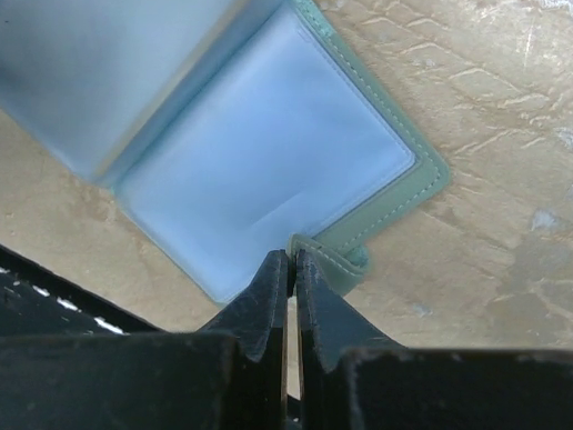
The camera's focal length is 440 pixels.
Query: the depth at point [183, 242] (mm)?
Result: approximately 168 millimetres
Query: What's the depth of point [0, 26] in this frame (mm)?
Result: approximately 144 millimetres
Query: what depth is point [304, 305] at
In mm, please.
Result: approximately 98 millimetres
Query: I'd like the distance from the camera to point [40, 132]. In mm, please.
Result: approximately 158 millimetres
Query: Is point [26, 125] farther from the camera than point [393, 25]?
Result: yes
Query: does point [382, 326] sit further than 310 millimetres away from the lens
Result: no
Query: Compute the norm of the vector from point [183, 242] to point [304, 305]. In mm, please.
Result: approximately 83 millimetres
